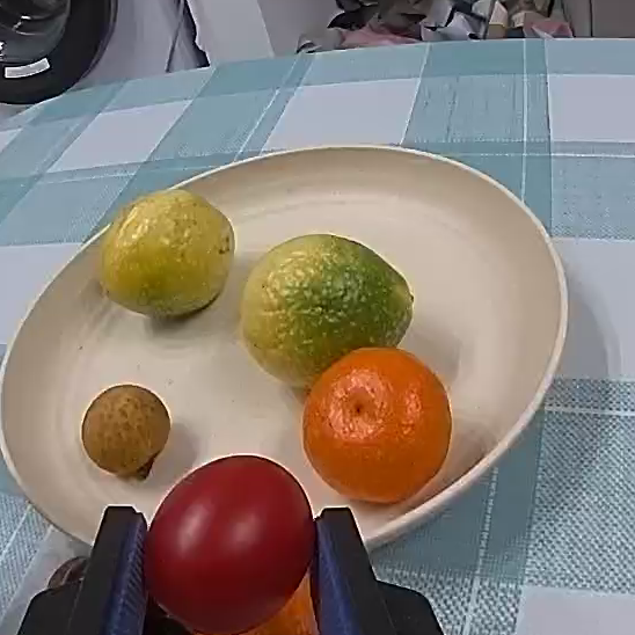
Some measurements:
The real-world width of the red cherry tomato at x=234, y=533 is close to 2.6 centimetres.
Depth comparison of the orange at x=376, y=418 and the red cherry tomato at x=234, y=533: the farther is the orange.
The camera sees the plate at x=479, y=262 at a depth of 24.4 centimetres.
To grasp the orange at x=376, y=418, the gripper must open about 3.9 centimetres.
